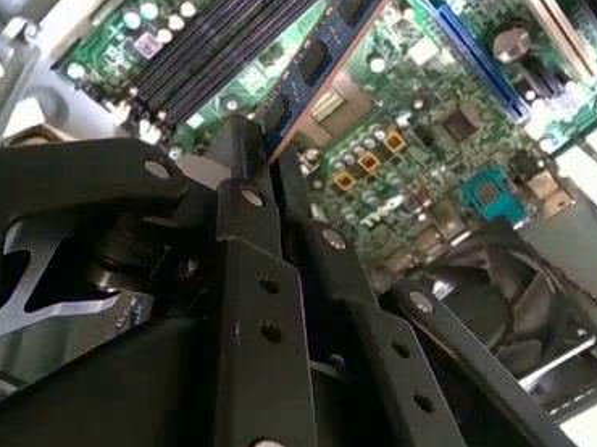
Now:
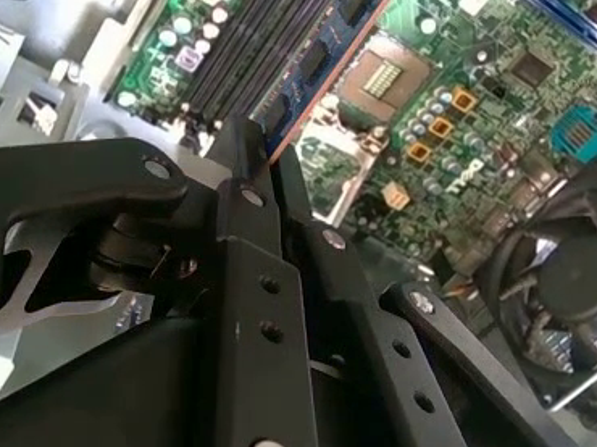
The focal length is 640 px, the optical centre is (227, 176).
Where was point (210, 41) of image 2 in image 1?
[173, 32]
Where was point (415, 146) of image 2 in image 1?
[342, 174]
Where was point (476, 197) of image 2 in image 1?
[386, 234]
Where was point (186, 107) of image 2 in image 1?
[134, 92]
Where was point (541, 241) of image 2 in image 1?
[438, 283]
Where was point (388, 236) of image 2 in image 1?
hidden
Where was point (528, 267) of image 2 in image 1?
hidden
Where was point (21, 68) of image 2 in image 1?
out of view
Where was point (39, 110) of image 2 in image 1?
out of view
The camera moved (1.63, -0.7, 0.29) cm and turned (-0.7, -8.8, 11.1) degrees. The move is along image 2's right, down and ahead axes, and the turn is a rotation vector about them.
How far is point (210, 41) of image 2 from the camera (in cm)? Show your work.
Match in image 1: (173, 32)
Lens distortion: small
Without the rotation = (173, 32) rotated by (0.7, 8.8, -11.1) degrees = (243, 28)
Parallax in x = 243 - 210 = 33 px
Pixels from centre = 243 - 227 = 16 px
Depth = (focal length * move right - pixels from centre * move ahead) / parallax = (640 * 1.63 - 16 * 0.29) / 33 = (1043.2 - 4.64) / 33 = 1038.56 / 33 = 31.5 cm
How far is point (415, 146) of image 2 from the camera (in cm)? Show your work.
Match in image 1: (342, 174)
Lens distortion: small
Without the rotation = (342, 174) rotated by (0.7, 8.8, -11.1) degrees = (443, 133)
Parallax in x = 443 - 415 = 28 px
Pixels from centre = 443 - 227 = 216 px
Depth = (focal length * move right - pixels from centre * move ahead) / parallax = (640 * 1.63 - 216 * 0.29) / 28 = (1043.2 - 62.64) / 28 = 980.56 / 28 = 35.0 cm
